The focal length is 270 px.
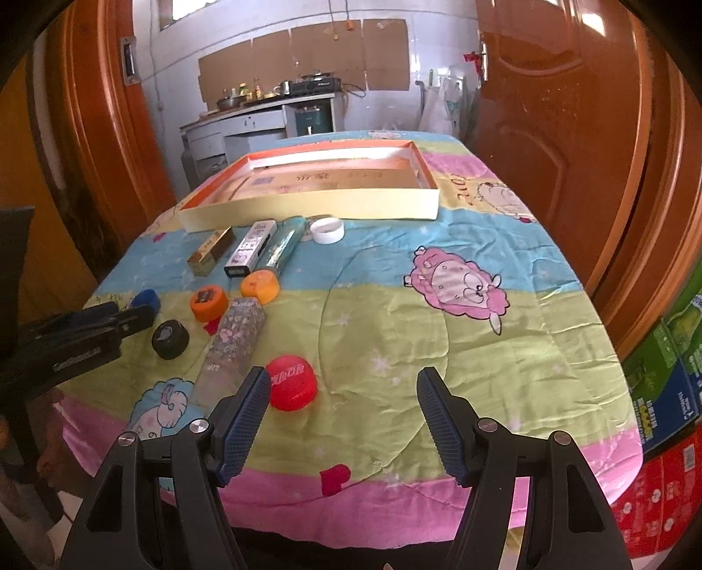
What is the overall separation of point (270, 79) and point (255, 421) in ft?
8.07

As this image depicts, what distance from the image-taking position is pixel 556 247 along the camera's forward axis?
0.22 metres

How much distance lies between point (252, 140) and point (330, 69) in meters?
0.86

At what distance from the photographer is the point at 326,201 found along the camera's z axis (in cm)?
25.6

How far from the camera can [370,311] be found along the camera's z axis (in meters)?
0.18

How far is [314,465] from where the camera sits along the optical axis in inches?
4.39

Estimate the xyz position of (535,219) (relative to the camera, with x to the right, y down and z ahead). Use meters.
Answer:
(0.229, -0.097, 0.258)

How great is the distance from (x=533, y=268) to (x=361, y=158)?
13.29 inches

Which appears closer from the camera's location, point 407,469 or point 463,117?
point 407,469

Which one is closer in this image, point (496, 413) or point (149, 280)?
point (496, 413)

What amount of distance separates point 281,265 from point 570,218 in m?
0.63

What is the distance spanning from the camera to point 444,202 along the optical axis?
11.17 inches

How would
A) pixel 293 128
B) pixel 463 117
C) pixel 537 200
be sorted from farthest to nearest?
pixel 293 128, pixel 463 117, pixel 537 200

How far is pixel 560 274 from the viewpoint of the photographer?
7.49 inches

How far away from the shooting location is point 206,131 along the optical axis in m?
1.52

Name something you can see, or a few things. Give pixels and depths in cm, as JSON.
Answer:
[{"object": "red cap", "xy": [292, 382], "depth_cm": 13.2}]

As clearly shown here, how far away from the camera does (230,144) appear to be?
1658 mm

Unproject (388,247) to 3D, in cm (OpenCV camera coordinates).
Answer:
(3.6, -4.5, 22.8)
